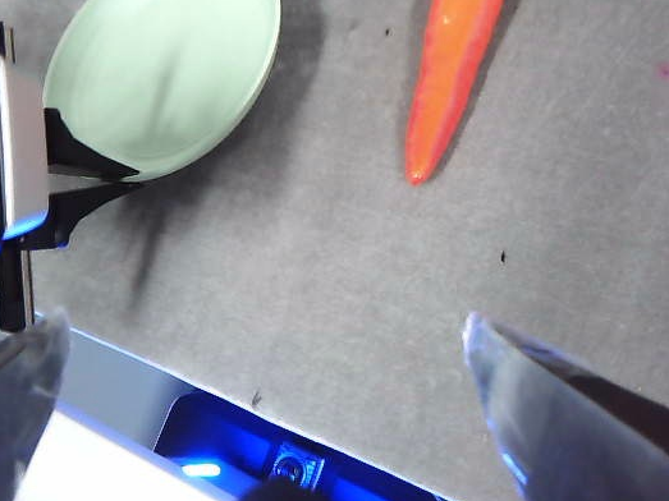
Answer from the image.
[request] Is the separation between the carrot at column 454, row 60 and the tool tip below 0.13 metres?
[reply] No
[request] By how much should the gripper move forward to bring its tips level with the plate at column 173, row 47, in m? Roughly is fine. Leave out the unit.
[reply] 0.34
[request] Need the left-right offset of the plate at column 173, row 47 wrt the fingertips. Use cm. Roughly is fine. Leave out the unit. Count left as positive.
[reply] 7
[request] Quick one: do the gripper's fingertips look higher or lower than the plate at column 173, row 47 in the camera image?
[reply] Lower
